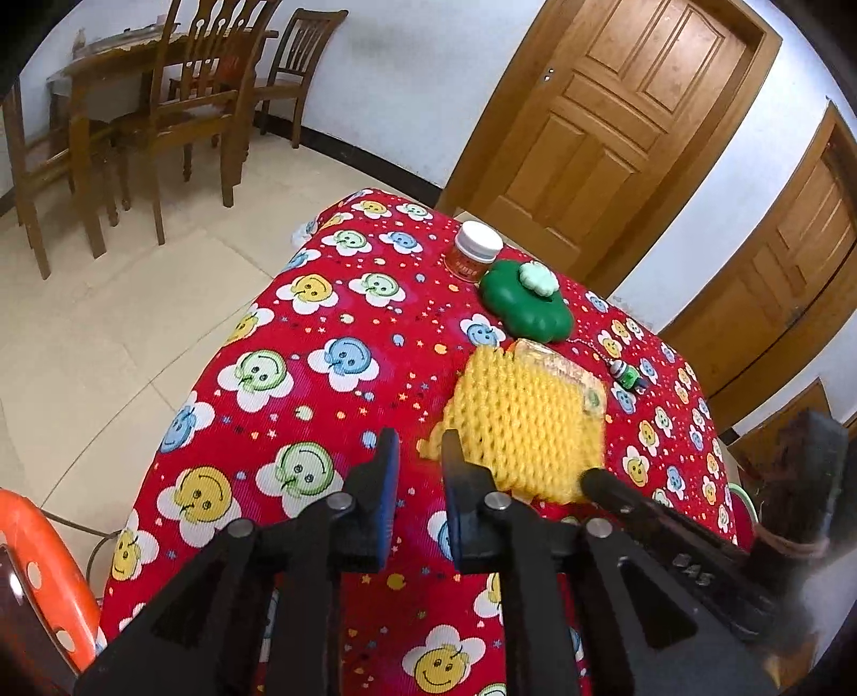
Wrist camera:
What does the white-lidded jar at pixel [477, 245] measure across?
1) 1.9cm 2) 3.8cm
2

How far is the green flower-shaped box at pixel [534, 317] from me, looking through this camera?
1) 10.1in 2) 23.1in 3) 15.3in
1

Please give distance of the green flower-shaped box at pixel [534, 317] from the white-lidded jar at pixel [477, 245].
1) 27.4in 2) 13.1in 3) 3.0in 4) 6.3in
3

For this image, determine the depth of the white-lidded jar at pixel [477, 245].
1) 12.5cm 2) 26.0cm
2

